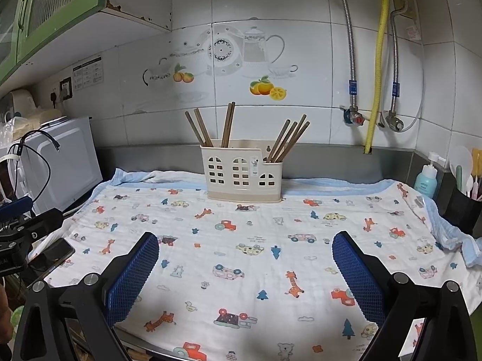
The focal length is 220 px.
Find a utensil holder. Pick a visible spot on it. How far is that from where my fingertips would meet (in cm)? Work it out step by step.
Where the fingertips would meet: at (245, 233), depth ≈ 12.9 cm
Utensil holder: at (237, 173), depth ≈ 51.5 cm
Ahead = object depth − fingertip depth = 51.5 − 12.9 = 38.6 cm
Right of the fingertips ≈ -1.6 cm
Down from the fingertips ≈ -3.7 cm
Distance = √(ahead² + right² + down²) = √(38.6² + (-1.6)² + (-3.7)²) = 38.8 cm
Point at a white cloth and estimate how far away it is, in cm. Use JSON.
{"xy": [268, 304], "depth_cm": 27.6}
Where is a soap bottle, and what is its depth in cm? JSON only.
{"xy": [427, 182], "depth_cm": 41.9}
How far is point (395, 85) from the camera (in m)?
0.459
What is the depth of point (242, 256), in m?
0.374
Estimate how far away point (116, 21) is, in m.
0.322
